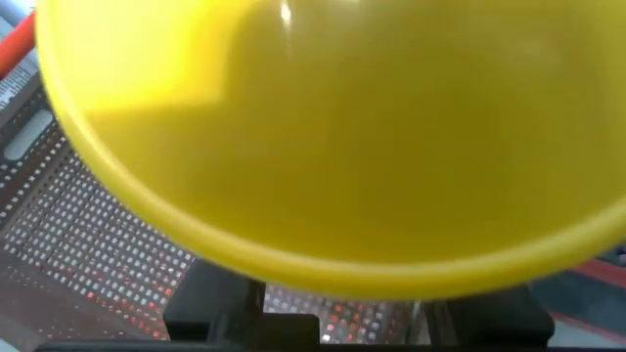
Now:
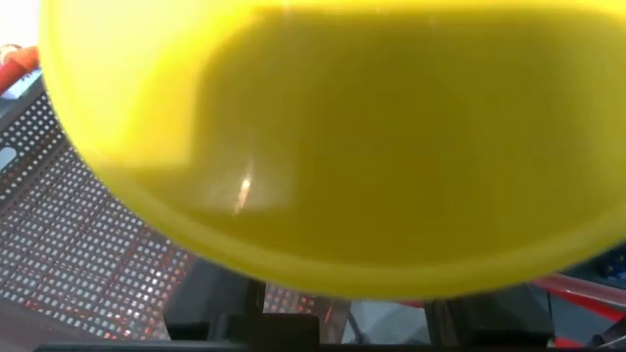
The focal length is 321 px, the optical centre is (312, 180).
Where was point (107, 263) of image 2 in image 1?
[150, 246]
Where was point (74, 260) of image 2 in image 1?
[117, 240]
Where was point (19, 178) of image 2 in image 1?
[60, 144]
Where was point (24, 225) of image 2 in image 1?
[67, 197]
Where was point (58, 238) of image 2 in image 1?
[100, 214]
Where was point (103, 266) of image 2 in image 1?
[146, 249]
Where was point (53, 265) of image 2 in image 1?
[95, 244]
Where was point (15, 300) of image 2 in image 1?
[60, 279]
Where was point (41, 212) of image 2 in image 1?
[83, 184]
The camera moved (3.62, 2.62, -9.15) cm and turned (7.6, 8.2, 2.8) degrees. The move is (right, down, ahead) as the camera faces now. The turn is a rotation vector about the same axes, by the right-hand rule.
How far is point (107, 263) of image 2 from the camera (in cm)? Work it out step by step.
Match in image 1: (150, 246)
Lens distortion: small
Corrected for the turn = (150, 246) rotated by (-7.6, -8.2, -2.8) degrees = (84, 311)
Parallax in y = 311 - 263 = 48 px
Pixels from centre = 311 - 180 = 131 px
Depth = (focal length * move down - pixels from centre * move ahead) / parallax = (321 * 2.62 - 131 * (-9.15)) / 48 = (841.02 - (-1198.65)) / 48 = 2039.67 / 48 = 42.5 cm
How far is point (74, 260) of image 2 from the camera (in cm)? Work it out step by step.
Match in image 1: (117, 240)
Lens distortion: small
Corrected for the turn = (117, 240) rotated by (-7.6, -8.2, -2.8) degrees = (43, 307)
Parallax in y = 307 - 260 = 47 px
Pixels from centre = 307 - 180 = 127 px
Depth = (focal length * move down - pixels from centre * move ahead) / parallax = (321 * 2.62 - 127 * (-9.15)) / 47 = (841.02 - (-1162.05)) / 47 = 2003.07 / 47 = 42.6 cm
